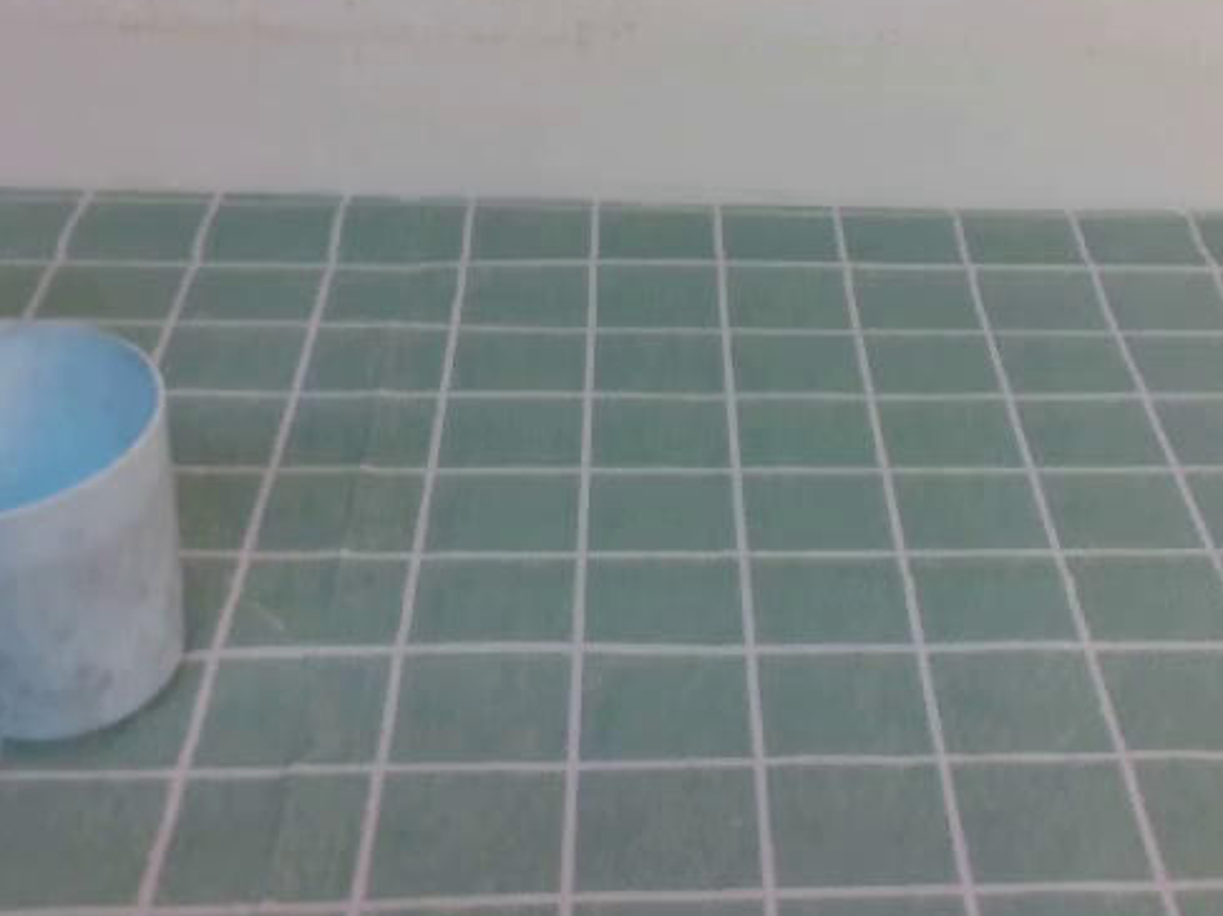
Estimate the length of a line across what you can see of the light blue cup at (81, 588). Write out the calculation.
Physical size ≈ 9.9 cm
Edges: (81, 325), (81, 733)
Size in the image = 733 − 325 = 408 px
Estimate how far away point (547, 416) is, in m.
0.483
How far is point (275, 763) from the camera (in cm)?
37.4
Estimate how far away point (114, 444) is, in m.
0.370
